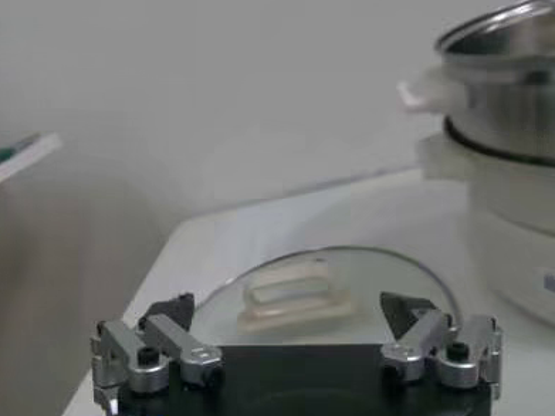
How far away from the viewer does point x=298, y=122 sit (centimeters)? approximately 72.2 centimeters
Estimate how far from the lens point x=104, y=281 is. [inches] approximately 35.1 inches
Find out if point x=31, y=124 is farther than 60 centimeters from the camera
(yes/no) yes
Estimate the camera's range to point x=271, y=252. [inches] approximately 24.1 inches
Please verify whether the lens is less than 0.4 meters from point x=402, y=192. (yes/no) no
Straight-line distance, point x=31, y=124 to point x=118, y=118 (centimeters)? approximately 15.8 centimeters
